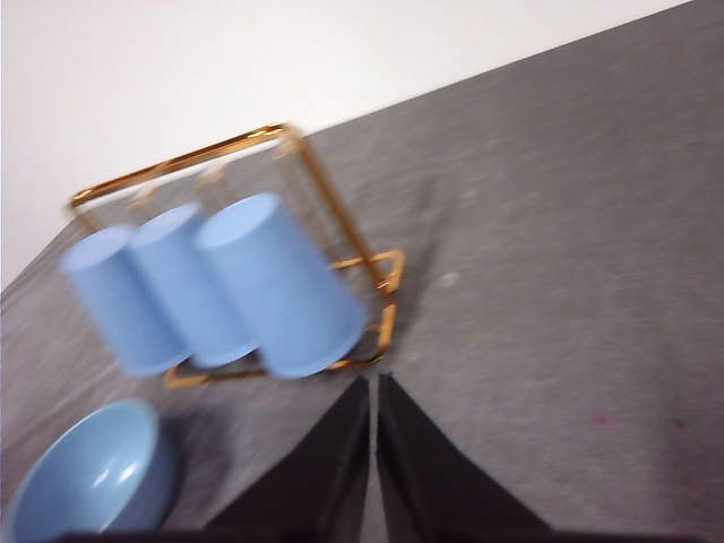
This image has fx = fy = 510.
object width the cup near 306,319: 65mm
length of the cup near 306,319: 124mm
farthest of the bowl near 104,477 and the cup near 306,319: The bowl
